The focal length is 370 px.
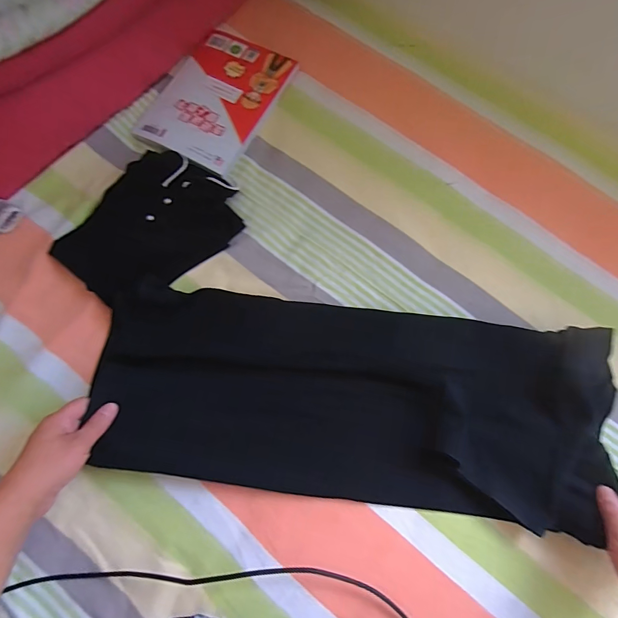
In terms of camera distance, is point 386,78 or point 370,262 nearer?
point 370,262

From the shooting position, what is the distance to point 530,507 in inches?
16.90

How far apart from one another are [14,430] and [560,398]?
26.57 inches

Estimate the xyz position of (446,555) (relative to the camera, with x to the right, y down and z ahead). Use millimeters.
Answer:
(162, 291, 438)

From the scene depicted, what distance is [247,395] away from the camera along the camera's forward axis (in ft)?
1.672

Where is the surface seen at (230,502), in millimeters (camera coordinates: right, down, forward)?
(-97, 240, 460)

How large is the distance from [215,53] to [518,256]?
22.89 inches

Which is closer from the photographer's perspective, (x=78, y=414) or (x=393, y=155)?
(x=78, y=414)

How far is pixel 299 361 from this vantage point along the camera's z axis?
1.762ft

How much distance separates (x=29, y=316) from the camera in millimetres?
503

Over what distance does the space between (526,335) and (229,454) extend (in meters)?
0.414

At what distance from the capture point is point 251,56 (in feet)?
2.026

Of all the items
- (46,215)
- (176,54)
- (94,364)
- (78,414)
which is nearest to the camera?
(78,414)

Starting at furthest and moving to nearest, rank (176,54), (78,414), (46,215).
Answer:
1. (176,54)
2. (46,215)
3. (78,414)

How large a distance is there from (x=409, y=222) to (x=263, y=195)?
0.220m

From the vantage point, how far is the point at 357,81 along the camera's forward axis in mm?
655

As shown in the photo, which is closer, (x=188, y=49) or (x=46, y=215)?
(x=46, y=215)

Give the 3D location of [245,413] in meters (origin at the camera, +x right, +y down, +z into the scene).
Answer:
(-0.086, 0.141, 0.505)

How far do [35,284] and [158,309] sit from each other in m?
0.178

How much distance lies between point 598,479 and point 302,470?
0.350 metres

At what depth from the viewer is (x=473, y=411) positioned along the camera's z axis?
47.5cm

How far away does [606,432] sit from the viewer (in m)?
0.481

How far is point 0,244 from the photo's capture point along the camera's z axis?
1.765ft
